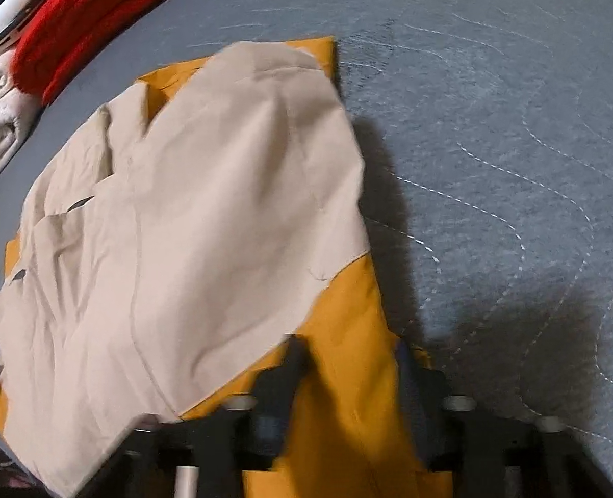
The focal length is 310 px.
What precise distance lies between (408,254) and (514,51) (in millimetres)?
185

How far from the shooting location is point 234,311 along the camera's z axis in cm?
16.2

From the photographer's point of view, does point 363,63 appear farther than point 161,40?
No

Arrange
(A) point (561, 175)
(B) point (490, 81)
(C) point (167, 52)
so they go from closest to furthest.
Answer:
1. (A) point (561, 175)
2. (B) point (490, 81)
3. (C) point (167, 52)

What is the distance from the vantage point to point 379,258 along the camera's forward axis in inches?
6.36

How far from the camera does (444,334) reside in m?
0.14

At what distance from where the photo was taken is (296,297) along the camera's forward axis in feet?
0.49

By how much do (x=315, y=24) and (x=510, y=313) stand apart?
28.6 centimetres

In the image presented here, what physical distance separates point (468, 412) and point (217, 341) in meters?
0.13

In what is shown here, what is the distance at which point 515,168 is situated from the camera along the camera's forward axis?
146 millimetres

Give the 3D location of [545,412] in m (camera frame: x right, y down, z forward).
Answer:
(0.116, 0.081, 0.106)

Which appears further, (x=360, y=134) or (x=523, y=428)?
(x=360, y=134)

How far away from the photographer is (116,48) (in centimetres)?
49.9

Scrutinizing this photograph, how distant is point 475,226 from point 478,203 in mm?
14

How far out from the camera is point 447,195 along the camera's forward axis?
15.7cm

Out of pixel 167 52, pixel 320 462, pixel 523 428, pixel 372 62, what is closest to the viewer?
pixel 523 428

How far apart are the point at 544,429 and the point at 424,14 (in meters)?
0.30

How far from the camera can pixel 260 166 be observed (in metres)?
0.15

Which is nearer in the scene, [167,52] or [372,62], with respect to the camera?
[372,62]

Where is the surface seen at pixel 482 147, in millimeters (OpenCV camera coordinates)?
(100, -61, 156)

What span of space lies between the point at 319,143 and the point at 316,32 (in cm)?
16.1

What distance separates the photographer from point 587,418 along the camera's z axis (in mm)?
94

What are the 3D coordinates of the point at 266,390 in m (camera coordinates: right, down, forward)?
(-0.012, 0.041, 0.085)
